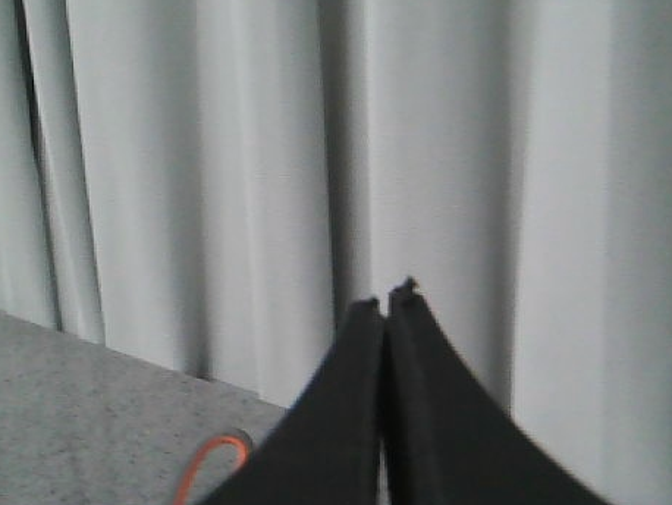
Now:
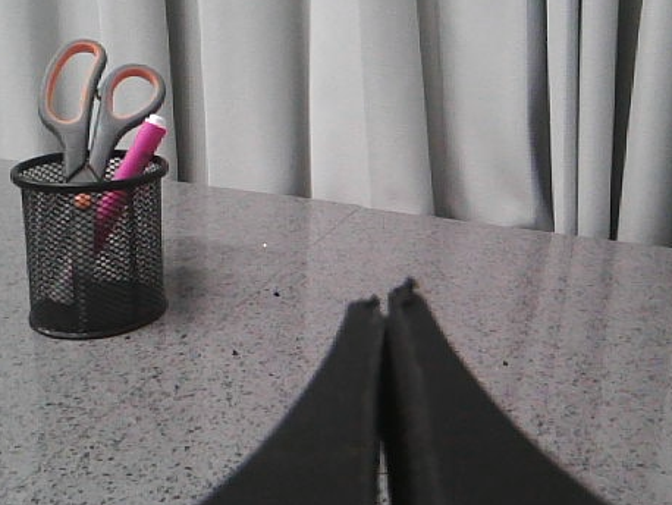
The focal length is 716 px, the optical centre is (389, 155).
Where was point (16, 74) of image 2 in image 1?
[154, 271]
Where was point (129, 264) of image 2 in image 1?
out of view
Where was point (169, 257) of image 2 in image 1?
out of view
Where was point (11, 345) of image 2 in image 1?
out of view
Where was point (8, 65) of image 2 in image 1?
[145, 262]
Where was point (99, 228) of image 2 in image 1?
out of view
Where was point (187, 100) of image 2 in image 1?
hidden
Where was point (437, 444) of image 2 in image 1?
on the gripper
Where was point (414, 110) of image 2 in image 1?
out of view
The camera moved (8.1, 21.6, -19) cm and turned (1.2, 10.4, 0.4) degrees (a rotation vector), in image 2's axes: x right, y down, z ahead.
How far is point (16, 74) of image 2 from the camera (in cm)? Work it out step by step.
Same point in image 1: (154, 271)
Lens distortion: small
Corrected for the turn = (154, 271) rotated by (-1.2, -10.4, -0.4) degrees = (-1, 299)
Shift in y = 299 - 74 = 225 px
Pixels from centre = 299 - 155 = 144 px
Depth = (focal length * move down - pixels from centre * move ahead) / shift = (716 * 21.6 - 144 * (-19)) / 225 = (15465.6 - (-2736)) / 225 = 18201.6 / 225 = 80.9 cm
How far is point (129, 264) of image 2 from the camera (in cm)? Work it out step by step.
Same point in image 1: out of view, so can't triangulate
Estimated depth ~ 44.4 cm
